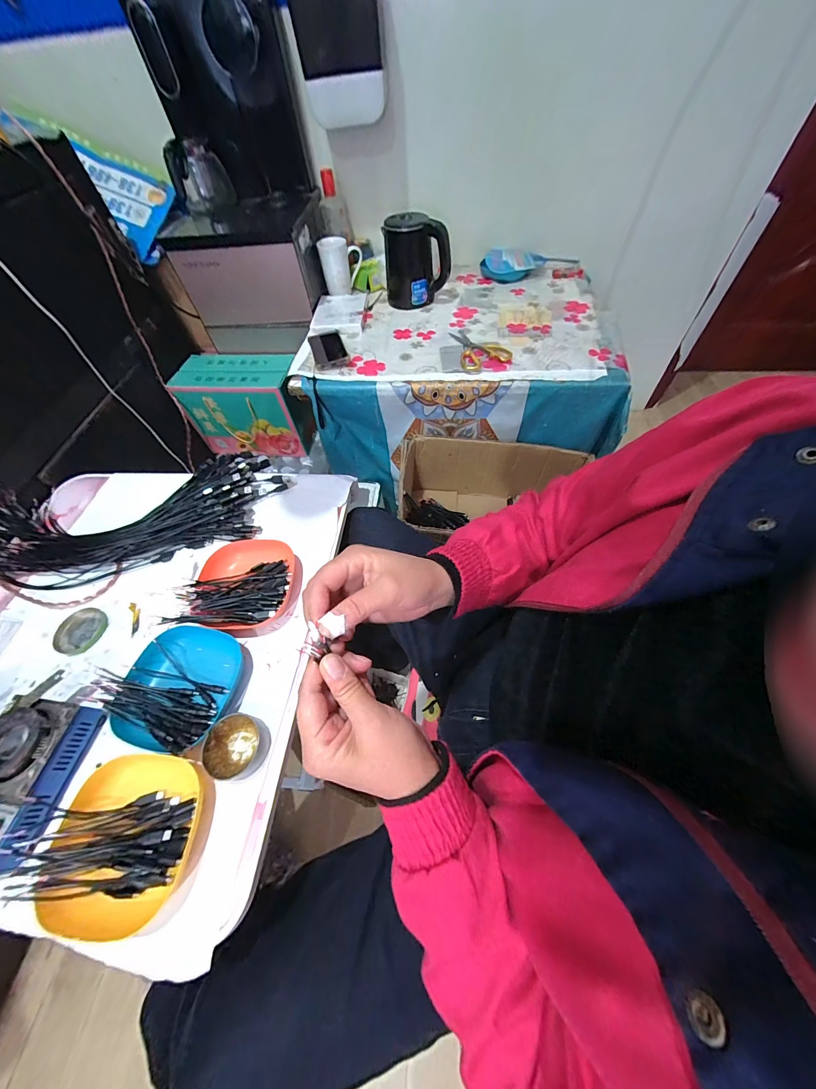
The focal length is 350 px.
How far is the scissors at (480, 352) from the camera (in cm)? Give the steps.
Edges: (448, 334), (512, 358)
Physical size parallel to the image plane ≈ 15.6 cm
Apparent size = √((512 − 448)² + (358 − 334)²) = 68 px
Depth = focal length × physical size ÷ apparent size = 350 × 15.6 ÷ 68 = 80.3 cm
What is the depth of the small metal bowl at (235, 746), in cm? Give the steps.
Edges: (202, 746), (270, 746)
Physical size parallel to the image plane ≈ 7.7 cm
Apparent size = 270 − 202 = 68 px
Depth = focal length × physical size ÷ apparent size = 350 × 7.7 ÷ 68 = 39.6 cm
